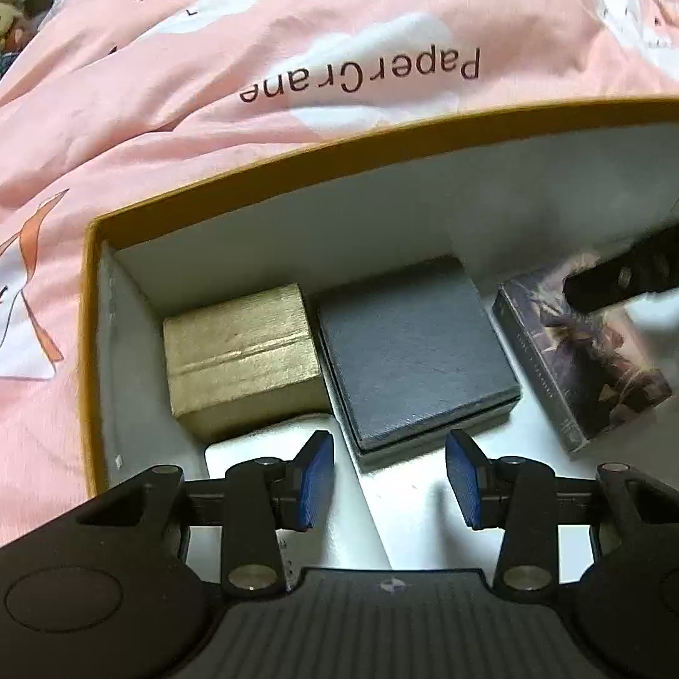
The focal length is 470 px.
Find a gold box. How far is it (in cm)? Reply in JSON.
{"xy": [242, 360], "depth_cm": 16.2}
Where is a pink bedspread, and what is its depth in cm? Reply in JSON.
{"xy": [193, 55], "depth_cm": 27.7}
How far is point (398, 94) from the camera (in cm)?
29.6
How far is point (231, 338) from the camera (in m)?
0.166
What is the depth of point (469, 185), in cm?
17.6
